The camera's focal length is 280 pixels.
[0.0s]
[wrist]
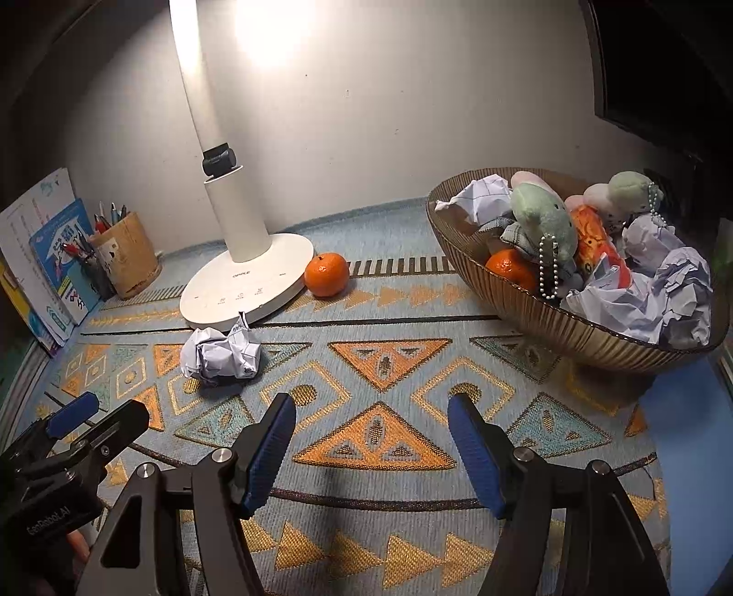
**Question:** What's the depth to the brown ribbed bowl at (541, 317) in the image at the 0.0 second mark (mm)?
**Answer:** 107 mm

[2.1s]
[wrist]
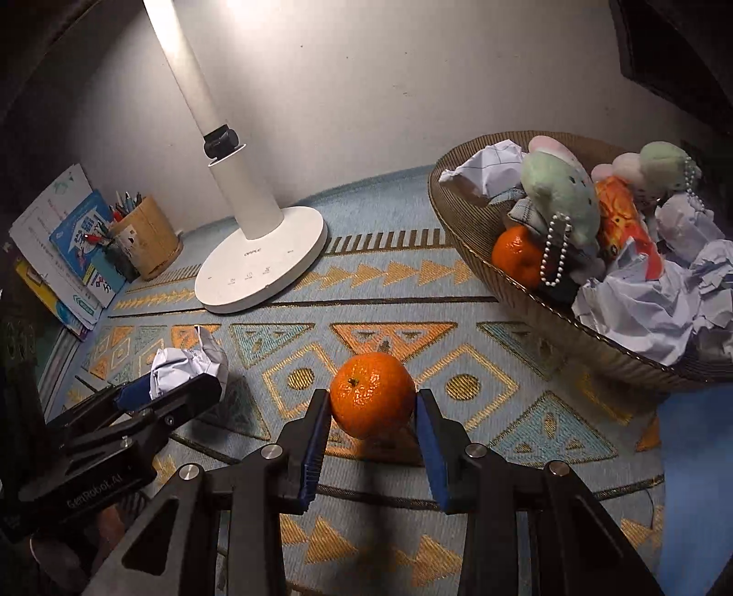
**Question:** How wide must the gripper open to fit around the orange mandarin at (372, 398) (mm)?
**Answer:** 36 mm

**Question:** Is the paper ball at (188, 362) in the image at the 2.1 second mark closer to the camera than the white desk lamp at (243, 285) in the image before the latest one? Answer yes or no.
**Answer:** Yes

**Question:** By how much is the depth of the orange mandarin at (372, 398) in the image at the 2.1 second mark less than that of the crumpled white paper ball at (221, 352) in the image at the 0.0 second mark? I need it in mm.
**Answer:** 58 mm

